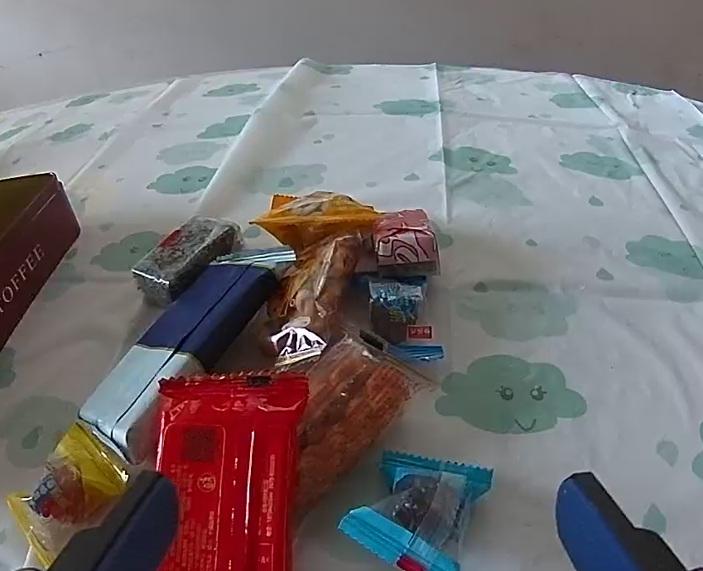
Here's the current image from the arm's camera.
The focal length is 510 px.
Which sits closer to the camera, the point at column 314, row 91 or the point at column 130, row 74, in this frame? Reply in plain English.

The point at column 314, row 91 is in front.

Calculate the distance from the point at column 130, row 74 to the point at column 312, row 169. Reply in plain English.

Somewhere around 46.8 inches.

Need to know if the point at column 312, row 169 is further from the camera than the point at column 199, row 45. Write 1 for yes and 0 for no.

0

the depth at the point at column 488, row 84? Reply in plain English.

Roughly 20.4 inches from the viewpoint.

Compare the depth of the point at column 158, row 51 and the point at column 445, row 418. Which is farther? Reply in plain English.

the point at column 158, row 51

